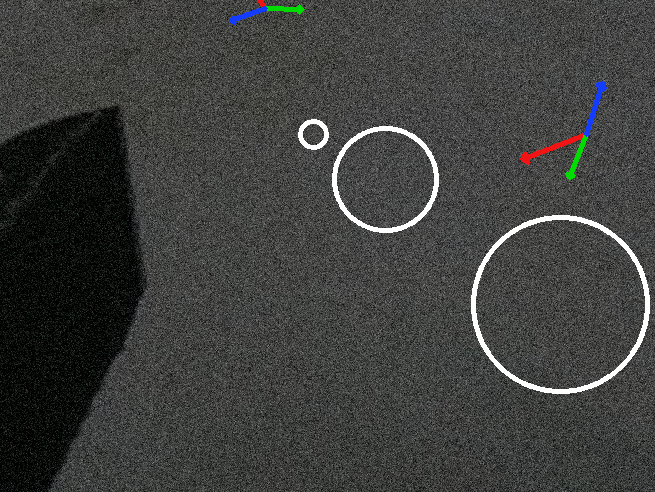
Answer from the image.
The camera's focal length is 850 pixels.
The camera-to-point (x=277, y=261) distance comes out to 17.5 cm.
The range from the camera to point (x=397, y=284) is 16.3 cm.
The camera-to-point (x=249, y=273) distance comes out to 17.5 cm.
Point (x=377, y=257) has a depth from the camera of 17.0 cm.
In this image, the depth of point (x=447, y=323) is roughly 15.4 cm.
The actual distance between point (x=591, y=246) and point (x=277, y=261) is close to 6.3 cm.
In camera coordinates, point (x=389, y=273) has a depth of 16.6 cm.
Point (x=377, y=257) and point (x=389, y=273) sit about 0.5 cm from each other.
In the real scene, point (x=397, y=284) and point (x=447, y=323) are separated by 1.4 cm, point to point.
